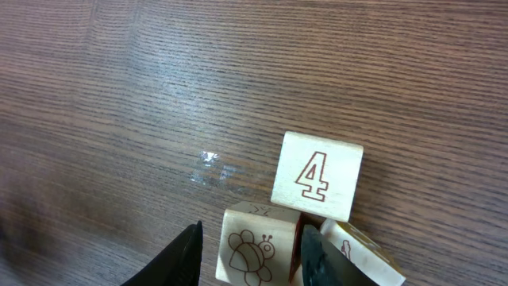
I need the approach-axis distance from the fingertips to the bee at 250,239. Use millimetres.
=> 6 millimetres
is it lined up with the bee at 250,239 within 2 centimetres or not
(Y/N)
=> Y
